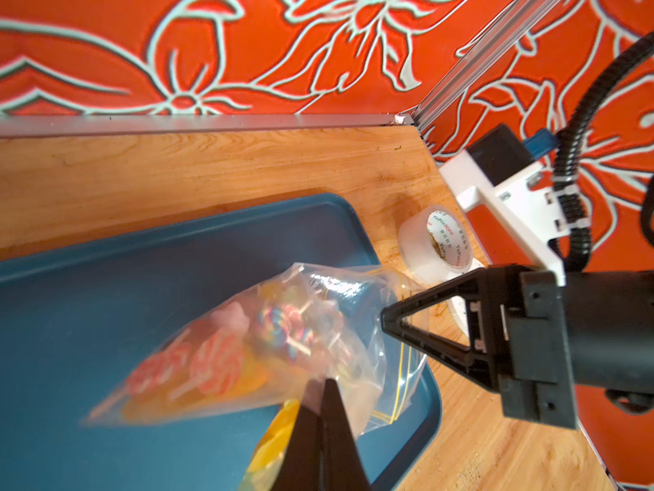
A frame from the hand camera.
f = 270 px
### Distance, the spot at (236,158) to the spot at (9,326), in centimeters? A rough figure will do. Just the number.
22

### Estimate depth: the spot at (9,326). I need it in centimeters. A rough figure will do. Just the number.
17

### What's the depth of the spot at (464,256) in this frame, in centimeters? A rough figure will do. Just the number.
38

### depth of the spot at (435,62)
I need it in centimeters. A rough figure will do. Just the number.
46

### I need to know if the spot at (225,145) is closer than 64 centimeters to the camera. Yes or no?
Yes.

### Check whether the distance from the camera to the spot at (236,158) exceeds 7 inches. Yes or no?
Yes.

